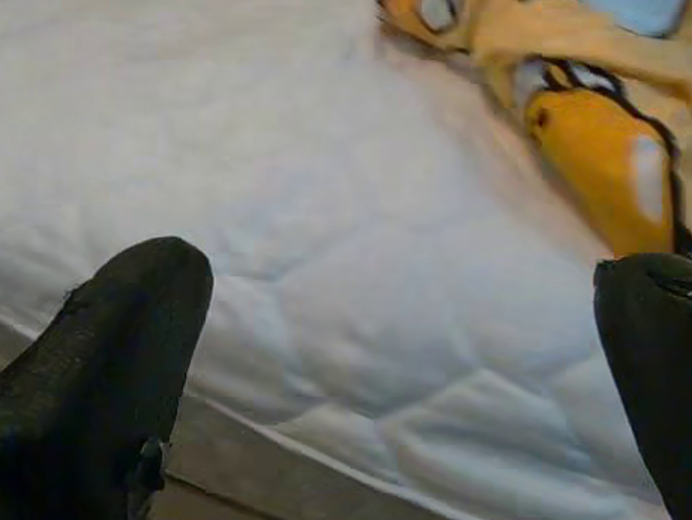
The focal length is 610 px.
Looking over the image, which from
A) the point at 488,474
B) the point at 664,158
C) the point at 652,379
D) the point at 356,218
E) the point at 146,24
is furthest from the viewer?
the point at 146,24

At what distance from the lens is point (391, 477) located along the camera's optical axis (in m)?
0.399

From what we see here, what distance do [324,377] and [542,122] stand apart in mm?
207

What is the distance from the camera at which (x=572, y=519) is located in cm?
35.2

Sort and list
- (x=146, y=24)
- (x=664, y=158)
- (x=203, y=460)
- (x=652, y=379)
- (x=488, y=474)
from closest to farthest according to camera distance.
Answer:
(x=652, y=379), (x=664, y=158), (x=488, y=474), (x=203, y=460), (x=146, y=24)

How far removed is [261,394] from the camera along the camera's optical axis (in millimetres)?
422

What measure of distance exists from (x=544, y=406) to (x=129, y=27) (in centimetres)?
63.5

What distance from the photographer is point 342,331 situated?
38.6 centimetres

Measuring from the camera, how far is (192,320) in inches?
3.85

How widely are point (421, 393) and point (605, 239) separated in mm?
139

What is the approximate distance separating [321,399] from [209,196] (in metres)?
0.175

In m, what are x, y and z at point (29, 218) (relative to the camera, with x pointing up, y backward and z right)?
(0.035, -0.510, -0.262)

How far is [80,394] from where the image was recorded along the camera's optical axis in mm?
64

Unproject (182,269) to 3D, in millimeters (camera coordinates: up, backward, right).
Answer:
(-1, -93, -25)

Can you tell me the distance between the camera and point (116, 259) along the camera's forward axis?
0.092 meters

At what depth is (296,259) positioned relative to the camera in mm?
413

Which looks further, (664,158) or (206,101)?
(206,101)

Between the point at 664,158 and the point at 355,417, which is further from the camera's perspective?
the point at 355,417

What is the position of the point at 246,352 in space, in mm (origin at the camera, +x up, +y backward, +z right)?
(-62, -418, -66)

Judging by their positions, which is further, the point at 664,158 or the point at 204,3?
the point at 204,3

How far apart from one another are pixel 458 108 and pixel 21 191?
37.5 cm

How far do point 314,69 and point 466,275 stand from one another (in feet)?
0.928

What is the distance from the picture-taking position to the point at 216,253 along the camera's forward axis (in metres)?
0.435
